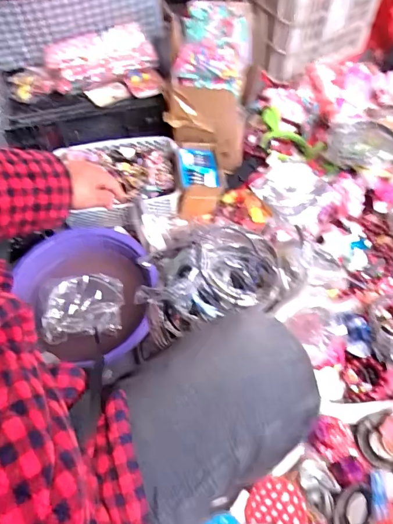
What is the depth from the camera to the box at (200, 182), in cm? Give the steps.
Edge pixels: (196, 143), (198, 219)
Physical span parallel to the image plane ≈ 18.0 cm
Span in pixels = √((198 - 196)² + (219 - 143)²) = 76 px
Focal length ≈ 410 px
Distance = focal length × physical span / span in pixels = 410 × 18.0 / 76 = 97.1 cm
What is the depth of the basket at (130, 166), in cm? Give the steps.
Edge pixels: (53, 153), (177, 153)
Physical span parallel to the image plane ≈ 29.8 cm
Span in pixels = 177 - 53 = 124 px
Distance = focal length × physical span / span in pixels = 410 × 29.8 / 124 = 98.5 cm
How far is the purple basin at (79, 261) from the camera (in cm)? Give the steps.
Edge pixels: (12, 278), (156, 278)
Physical span parallel to the image plane ≈ 28.8 cm
Span in pixels = 156 - 12 = 144 px
Distance = focal length × physical span / span in pixels = 410 × 28.8 / 144 = 82.0 cm
